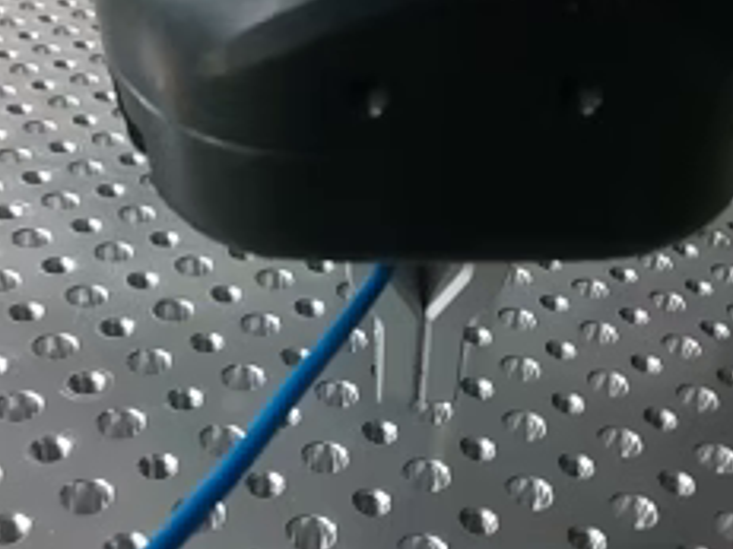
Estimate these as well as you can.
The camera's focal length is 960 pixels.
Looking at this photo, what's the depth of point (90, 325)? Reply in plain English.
The camera's distance to point (90, 325) comes out to 209mm.
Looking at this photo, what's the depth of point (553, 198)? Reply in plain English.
The camera's distance to point (553, 198) comes out to 87mm.
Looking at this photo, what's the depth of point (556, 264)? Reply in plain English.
The camera's distance to point (556, 264) comes out to 261mm.
